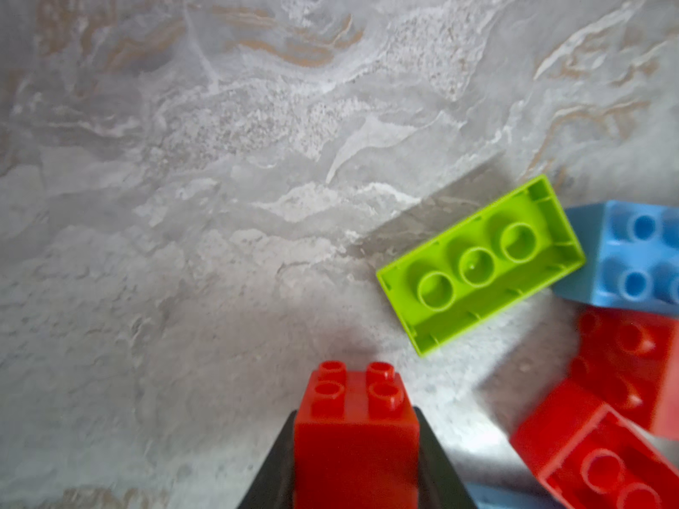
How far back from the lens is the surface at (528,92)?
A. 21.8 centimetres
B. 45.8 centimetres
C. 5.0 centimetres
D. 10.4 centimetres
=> D.
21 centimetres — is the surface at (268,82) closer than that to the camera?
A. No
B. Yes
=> B.
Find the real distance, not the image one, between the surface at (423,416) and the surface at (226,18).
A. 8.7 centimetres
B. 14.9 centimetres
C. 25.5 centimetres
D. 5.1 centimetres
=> B.
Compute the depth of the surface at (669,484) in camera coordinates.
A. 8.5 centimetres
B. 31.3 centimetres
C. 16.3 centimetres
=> A.
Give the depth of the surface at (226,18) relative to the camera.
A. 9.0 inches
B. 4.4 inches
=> B.
